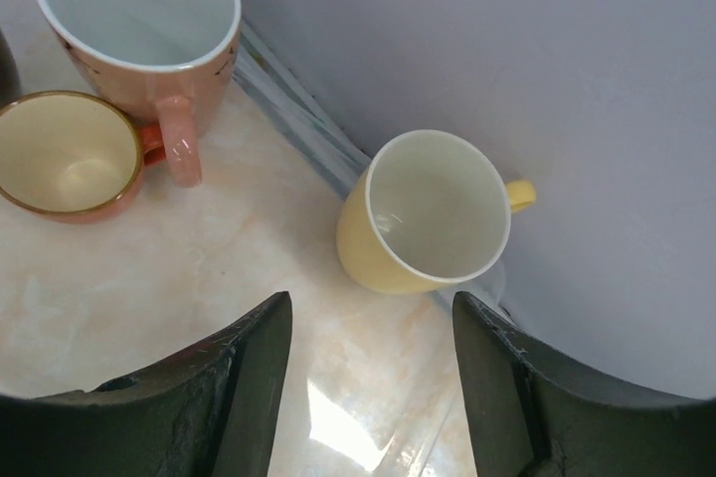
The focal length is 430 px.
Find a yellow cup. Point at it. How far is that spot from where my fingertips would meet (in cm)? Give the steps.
Where the fingertips would meet: pixel (372, 300), depth ≈ 14.9 cm
Yellow cup: pixel (432, 203), depth ≈ 27.2 cm
Forward = object depth − fingertip depth = 27.2 − 14.9 = 12.3 cm
Right of the fingertips ≈ 3.4 cm
Down from the fingertips ≈ -4.5 cm
Straight-line distance = √(forward² + right² + down²) = √(12.3² + 3.4² + (-4.5)²) = 13.5 cm
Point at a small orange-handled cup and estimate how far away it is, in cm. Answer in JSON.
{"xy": [66, 154], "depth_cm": 23.9}
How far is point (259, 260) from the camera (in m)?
0.28
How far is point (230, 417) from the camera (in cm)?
8.6
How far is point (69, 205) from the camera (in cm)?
24.3
